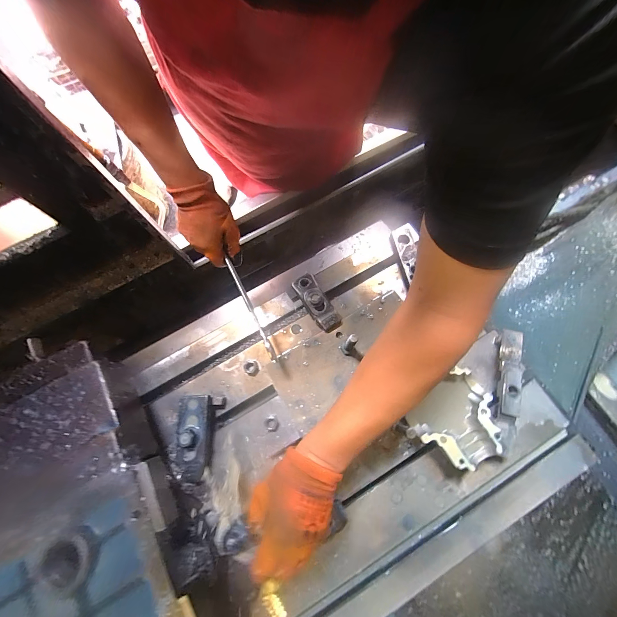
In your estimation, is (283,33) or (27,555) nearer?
(283,33)

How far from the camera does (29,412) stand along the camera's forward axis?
383mm

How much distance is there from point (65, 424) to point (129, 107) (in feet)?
1.368

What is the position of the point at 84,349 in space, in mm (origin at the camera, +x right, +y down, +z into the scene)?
(-354, 65, 448)

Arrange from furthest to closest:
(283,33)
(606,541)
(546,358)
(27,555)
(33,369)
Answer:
(606,541) → (546,358) → (33,369) → (27,555) → (283,33)

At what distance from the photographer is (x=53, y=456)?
1.182 ft

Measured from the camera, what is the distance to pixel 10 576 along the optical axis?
1.010ft

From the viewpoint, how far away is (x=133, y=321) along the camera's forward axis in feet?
2.619

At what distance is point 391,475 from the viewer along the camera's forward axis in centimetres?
48.3

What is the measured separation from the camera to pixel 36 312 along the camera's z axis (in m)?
0.593

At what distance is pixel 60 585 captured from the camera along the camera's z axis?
0.295m

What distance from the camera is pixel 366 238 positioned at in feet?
2.359

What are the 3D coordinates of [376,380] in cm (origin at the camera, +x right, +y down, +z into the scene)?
(7.4, 8.0, 31.1)

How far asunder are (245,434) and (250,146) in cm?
49.7

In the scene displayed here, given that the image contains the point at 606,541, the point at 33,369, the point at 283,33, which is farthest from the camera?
the point at 606,541

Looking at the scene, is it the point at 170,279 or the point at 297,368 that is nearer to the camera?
the point at 297,368

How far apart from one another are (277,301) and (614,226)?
3.165ft

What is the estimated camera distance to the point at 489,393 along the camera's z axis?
0.462 metres

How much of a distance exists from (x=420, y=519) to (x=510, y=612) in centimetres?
48.7

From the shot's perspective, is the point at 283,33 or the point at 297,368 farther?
the point at 297,368

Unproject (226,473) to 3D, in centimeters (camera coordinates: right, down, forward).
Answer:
(-14.4, 28.9, 49.6)

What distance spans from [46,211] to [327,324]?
1.586 feet

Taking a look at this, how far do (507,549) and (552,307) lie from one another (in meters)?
0.595
